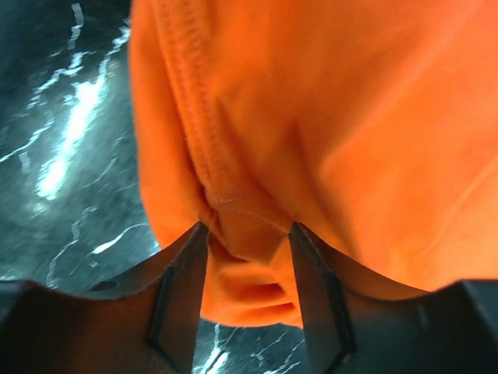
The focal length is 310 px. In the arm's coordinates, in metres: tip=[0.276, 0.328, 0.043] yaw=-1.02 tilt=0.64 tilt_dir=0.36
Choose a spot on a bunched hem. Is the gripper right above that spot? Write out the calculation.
Bunched hem: at (234, 214)
Spot straight below the gripper: (247, 227)
Offset right in the image ≈ -0.007 m
Offset up in the image ≈ 0.006 m
Image right, in the arm's axes = (cos(yaw), sin(yaw)) = (cos(-1.02), sin(-1.02)) = (0.523, -0.852)
Image up, in the arm's axes = (-sin(yaw), cos(yaw)) = (0.852, 0.523)
Move = offset right * image right + offset up * image up = -0.007 * (0.523, -0.852) + 0.006 * (0.852, 0.523) = (0.001, 0.009) m
Target = tip + move = (0.276, 0.328) + (0.001, 0.009) = (0.277, 0.337) m
Length of the move = sqrt(0.001^2 + 0.009^2) = 0.009 m
Lined up (within 0.02 m)? 0.009 < 0.02, so yes
